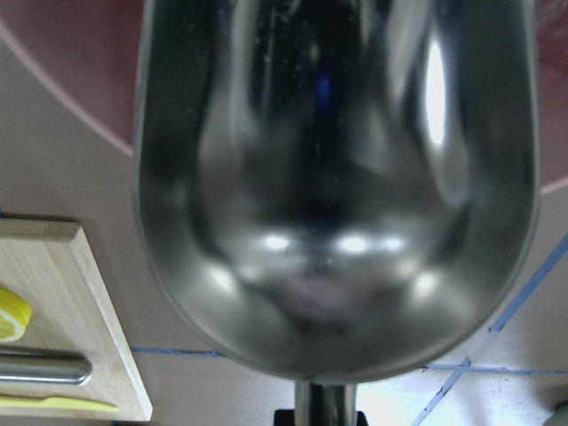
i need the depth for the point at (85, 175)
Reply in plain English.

The point at (85, 175) is at a depth of 25.1 cm.

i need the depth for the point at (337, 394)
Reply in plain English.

The point at (337, 394) is at a depth of 11.1 cm.

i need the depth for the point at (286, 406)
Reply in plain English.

The point at (286, 406) is at a depth of 49.8 cm.

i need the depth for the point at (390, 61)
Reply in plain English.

The point at (390, 61) is at a depth of 9.8 cm.

